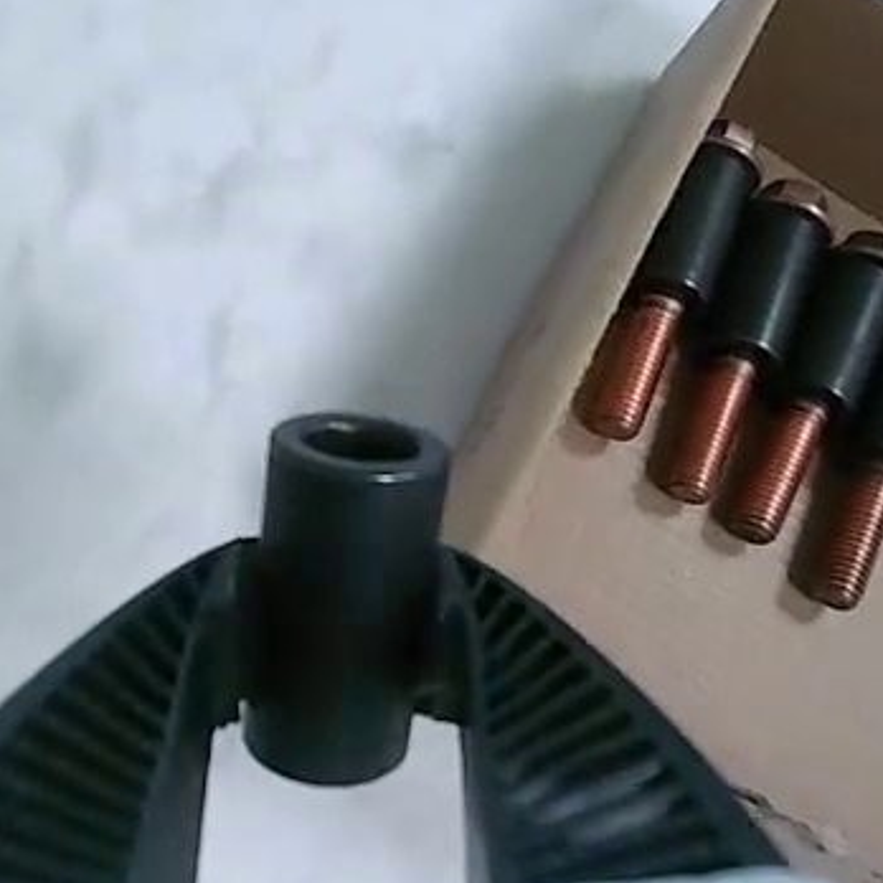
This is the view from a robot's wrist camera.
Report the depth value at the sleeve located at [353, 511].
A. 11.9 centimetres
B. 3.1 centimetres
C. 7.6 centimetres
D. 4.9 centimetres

A

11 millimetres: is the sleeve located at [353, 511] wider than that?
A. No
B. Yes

B

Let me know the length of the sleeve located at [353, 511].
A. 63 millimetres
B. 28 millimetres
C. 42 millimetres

C

